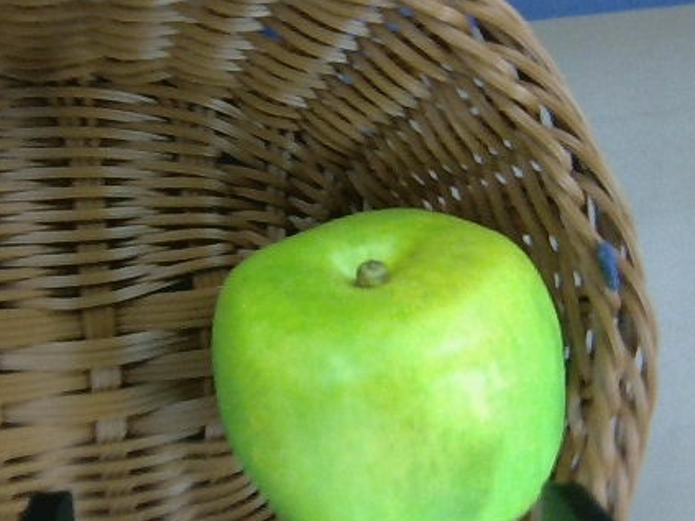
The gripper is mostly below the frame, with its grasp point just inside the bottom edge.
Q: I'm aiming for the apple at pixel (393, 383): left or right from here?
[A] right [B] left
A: A
